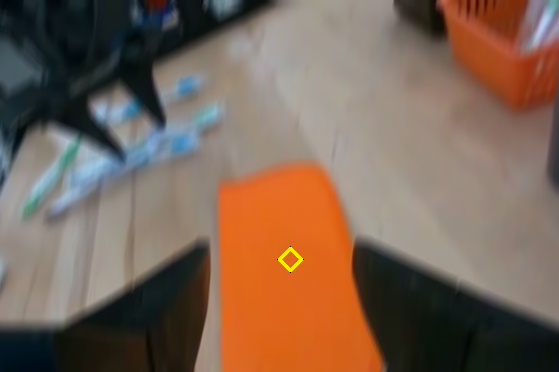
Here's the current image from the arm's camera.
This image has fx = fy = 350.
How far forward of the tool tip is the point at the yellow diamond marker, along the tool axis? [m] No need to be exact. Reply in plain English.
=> 0.12 metres.
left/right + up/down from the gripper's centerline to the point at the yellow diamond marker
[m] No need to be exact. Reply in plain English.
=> Shift 0.02 metres to the right and 0.08 metres down.
